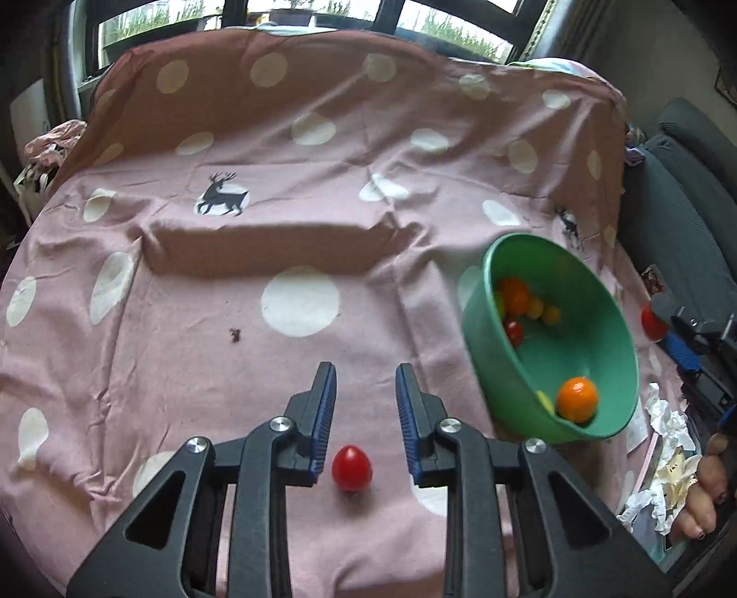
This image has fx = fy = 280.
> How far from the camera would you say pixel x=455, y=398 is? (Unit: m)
0.185 m
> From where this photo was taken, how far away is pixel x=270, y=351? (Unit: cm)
20.4 cm
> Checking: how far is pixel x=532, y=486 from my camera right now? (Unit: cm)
4.9 cm
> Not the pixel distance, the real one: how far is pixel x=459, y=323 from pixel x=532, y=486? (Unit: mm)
174 mm
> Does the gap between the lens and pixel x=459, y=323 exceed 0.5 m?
nope
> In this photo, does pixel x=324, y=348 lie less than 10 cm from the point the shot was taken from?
nope
